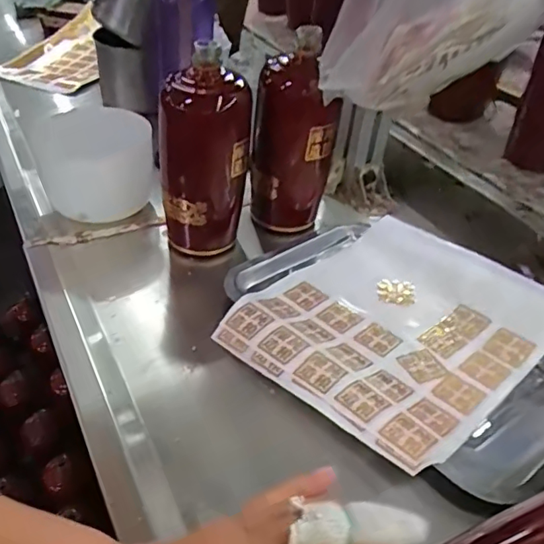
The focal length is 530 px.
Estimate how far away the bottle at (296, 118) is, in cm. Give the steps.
Edges: (306, 25), (287, 234)
True span ≈ 21.3 cm
Span in pixels = √((306 − 287)² + (234 − 25)²) = 210 px
Depth = focal length × true span / span in pixels = 530 × 21.3 / 210 = 53.8 cm
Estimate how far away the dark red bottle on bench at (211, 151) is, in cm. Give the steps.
Edges: (206, 43), (205, 258)
True span ≈ 20.8 cm
Span in pixels = √((206 − 205)² + (258 − 43)²) = 215 px
Depth = focal length × true span / span in pixels = 530 × 20.8 / 215 = 51.3 cm
